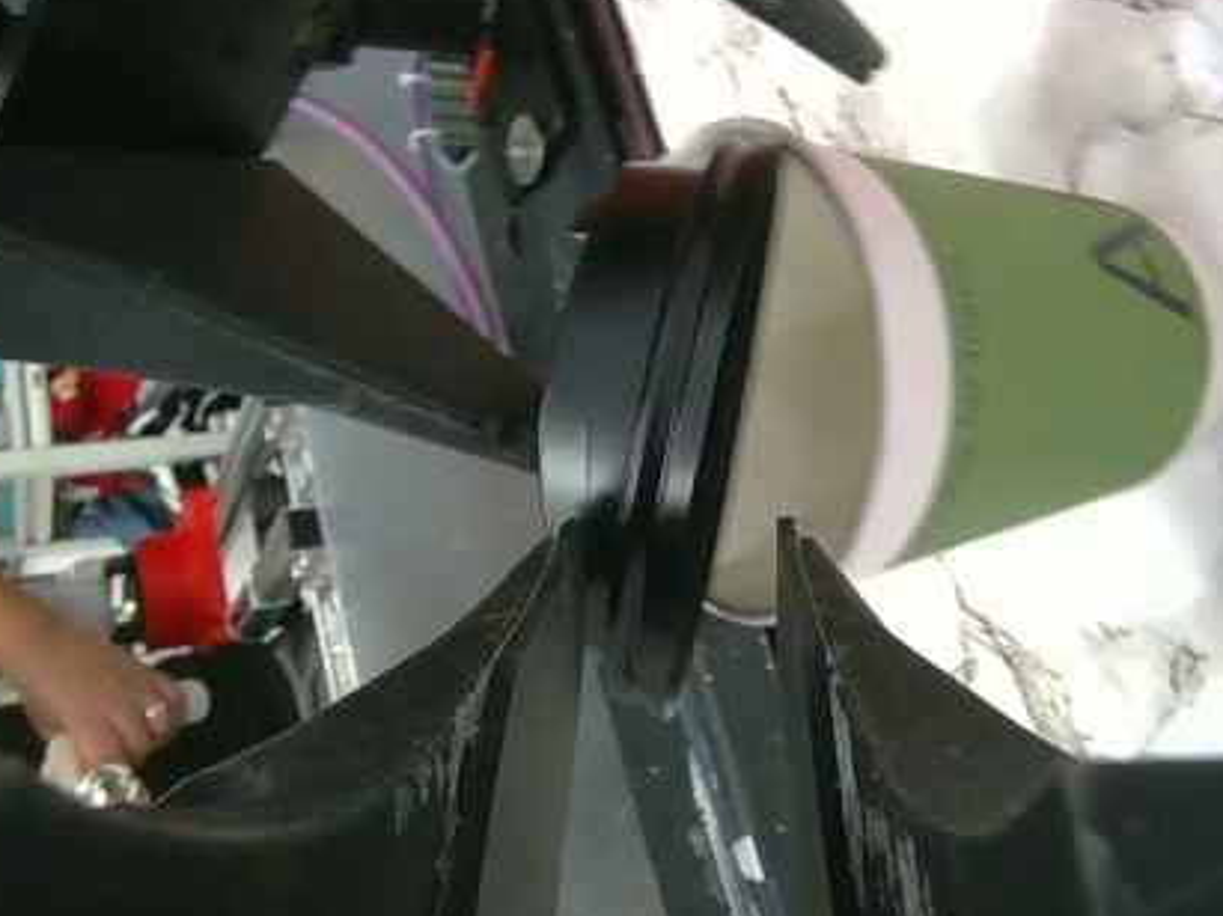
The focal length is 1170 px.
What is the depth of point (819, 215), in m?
0.166
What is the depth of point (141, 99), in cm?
16.8
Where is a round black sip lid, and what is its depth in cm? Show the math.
Location: (641, 414)
Edge pixels: (599, 649), (684, 169)
Size in pixels = √((684 − 599)² + (649 − 169)²) = 487 px
Actual size ≈ 6.8 cm
Depth = focal length × actual size / size in pixels = 1170 × 6.8 / 487 = 16.3 cm
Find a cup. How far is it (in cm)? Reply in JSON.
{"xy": [986, 349], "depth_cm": 17.6}
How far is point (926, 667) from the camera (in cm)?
9.9
